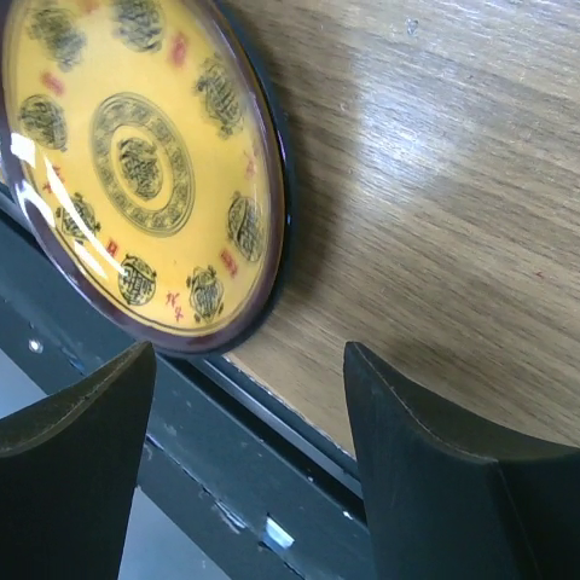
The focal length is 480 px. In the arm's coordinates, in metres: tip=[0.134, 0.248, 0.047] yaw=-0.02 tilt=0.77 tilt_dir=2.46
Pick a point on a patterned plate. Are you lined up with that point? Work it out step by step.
Patterned plate: at (135, 138)
Where the gripper would land if lowered vertically: (309, 312)
Error right in the picture ≈ -0.071 m
Error up in the picture ≈ 0.059 m
Picture right, in the arm's axes = (cos(yaw), sin(yaw)) = (cos(-0.02), sin(-0.02)) = (1.000, -0.020)
Picture up, in the arm's axes = (-sin(yaw), cos(yaw)) = (0.020, 1.000)
Move = error right × picture right + error up × picture up = -0.071 × (1.000, -0.020) + 0.059 × (0.020, 1.000) = (-0.070, 0.060) m
Goal = tip + move = (0.134, 0.248) + (-0.070, 0.060) = (0.064, 0.308) m
Length of the move = √((-0.070)² + 0.060²) = 0.092 m
Lined up (within 0.02 m)? 0.092 ≥ 0.02, so no
